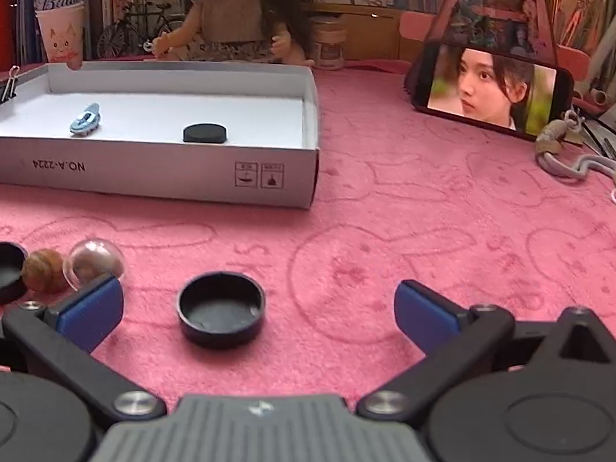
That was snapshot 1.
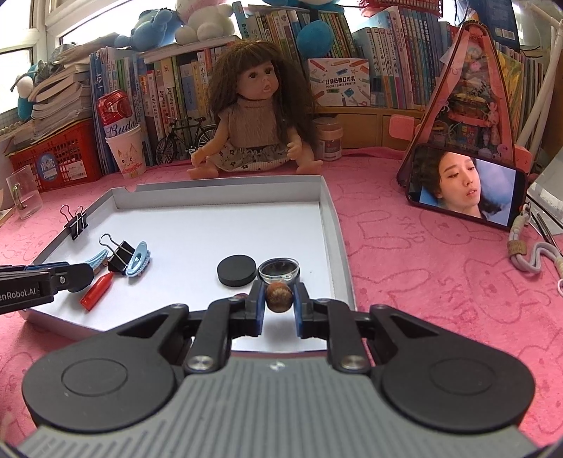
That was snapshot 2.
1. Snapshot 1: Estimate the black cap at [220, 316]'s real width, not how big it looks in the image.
3.4cm
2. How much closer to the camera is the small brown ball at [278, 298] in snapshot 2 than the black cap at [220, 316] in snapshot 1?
3.5cm
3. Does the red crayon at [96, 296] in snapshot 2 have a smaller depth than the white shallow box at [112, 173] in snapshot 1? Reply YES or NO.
YES
